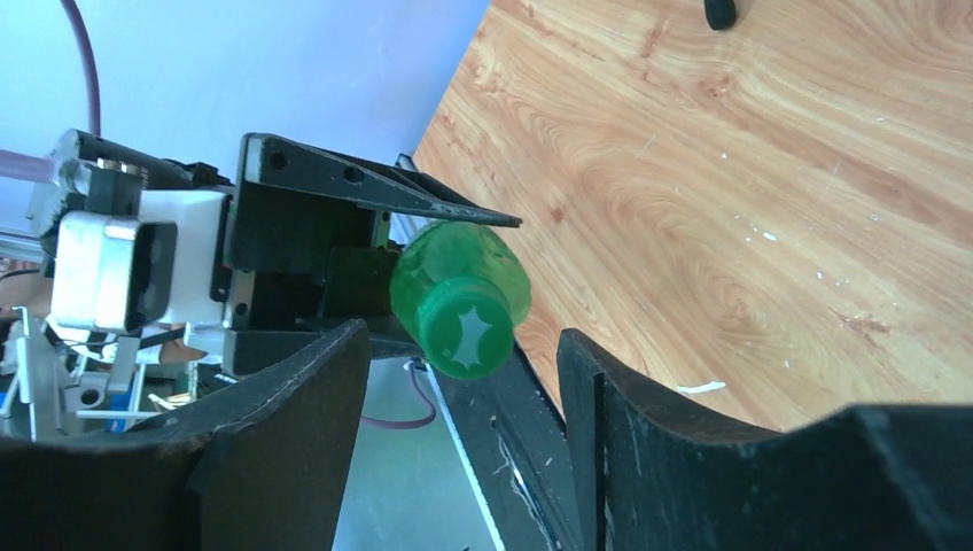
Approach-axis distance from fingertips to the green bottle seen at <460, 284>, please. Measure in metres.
0.016m

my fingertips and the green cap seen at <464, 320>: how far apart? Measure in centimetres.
0.5cm

